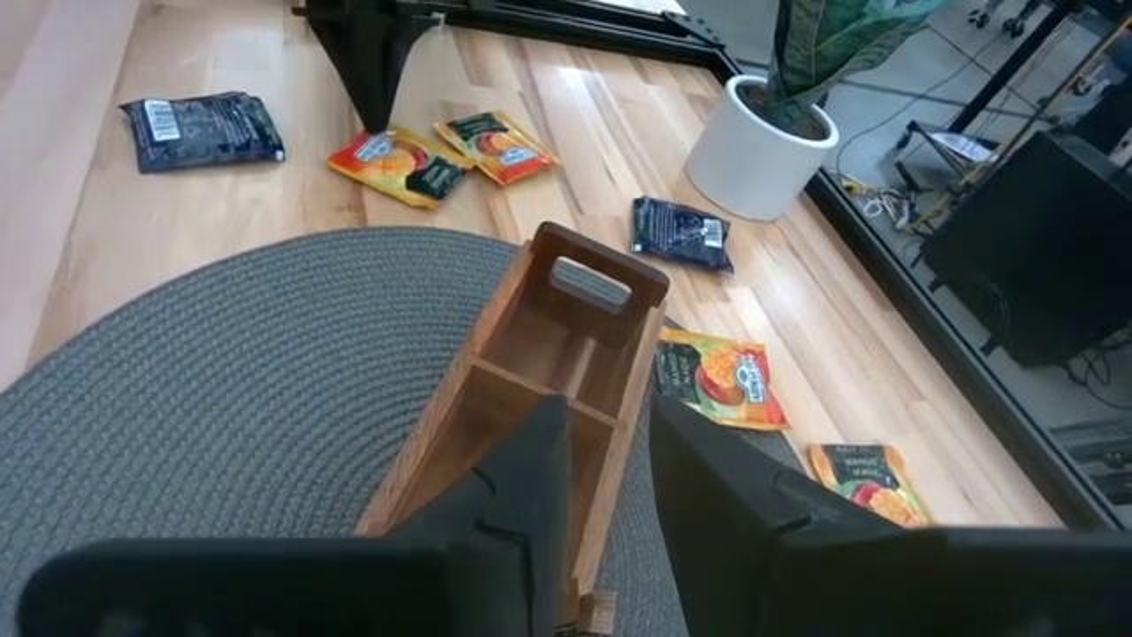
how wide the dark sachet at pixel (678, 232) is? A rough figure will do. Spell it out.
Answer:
six centimetres
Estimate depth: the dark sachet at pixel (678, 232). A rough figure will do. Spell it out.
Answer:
forty-one centimetres
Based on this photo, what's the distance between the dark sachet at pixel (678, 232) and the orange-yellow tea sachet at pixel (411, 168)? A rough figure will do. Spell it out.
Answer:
nineteen centimetres
